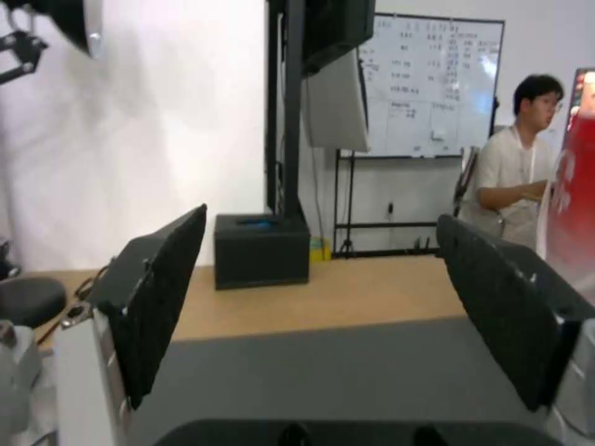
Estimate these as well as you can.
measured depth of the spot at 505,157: 1910 millimetres
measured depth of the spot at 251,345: 474 millimetres
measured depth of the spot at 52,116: 630 millimetres
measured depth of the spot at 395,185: 3109 millimetres
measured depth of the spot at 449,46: 2745 millimetres
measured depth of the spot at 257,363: 439 millimetres
